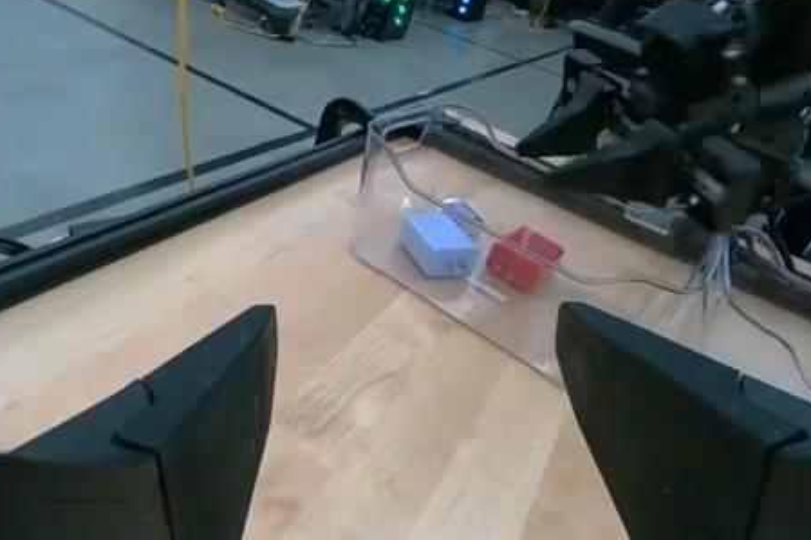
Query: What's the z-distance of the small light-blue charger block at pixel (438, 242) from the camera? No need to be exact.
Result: around 43 centimeters
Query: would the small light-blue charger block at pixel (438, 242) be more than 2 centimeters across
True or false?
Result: true
